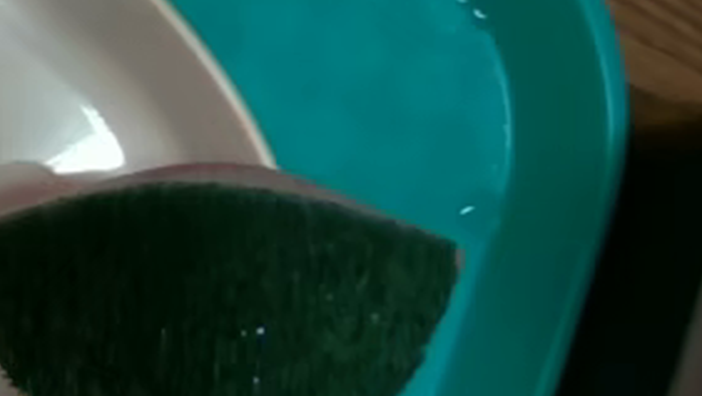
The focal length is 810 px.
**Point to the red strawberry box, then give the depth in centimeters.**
I don't see any red strawberry box in this image.

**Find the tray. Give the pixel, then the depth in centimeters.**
(521,90), 16.9 centimetres

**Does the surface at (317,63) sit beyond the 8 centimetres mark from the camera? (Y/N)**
Y

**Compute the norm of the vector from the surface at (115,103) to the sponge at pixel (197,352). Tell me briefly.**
Best guess: 5.6 centimetres.

